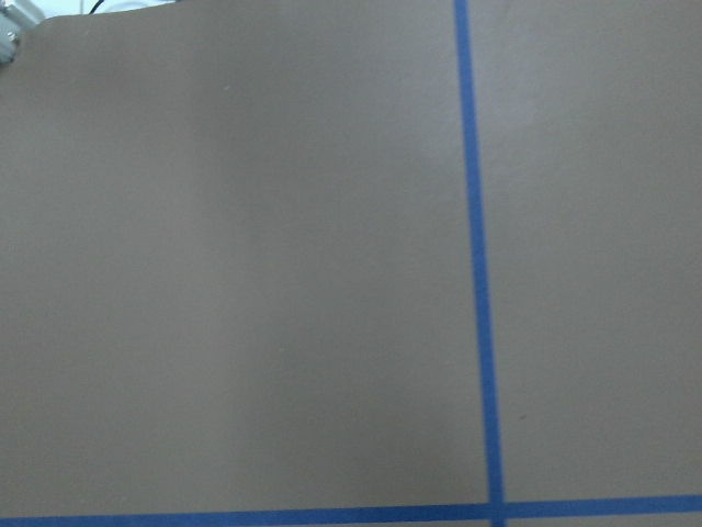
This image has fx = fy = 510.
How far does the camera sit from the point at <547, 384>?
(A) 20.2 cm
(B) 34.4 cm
(B) 34.4 cm
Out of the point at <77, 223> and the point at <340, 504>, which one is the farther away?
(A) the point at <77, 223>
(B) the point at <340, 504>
(A) the point at <77, 223>
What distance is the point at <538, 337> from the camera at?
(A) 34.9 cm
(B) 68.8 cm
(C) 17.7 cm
(A) 34.9 cm
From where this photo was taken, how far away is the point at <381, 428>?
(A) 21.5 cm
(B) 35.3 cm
(B) 35.3 cm
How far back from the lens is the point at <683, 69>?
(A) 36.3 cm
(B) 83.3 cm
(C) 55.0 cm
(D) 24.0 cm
(A) 36.3 cm
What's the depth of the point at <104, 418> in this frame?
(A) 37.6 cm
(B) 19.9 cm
(A) 37.6 cm
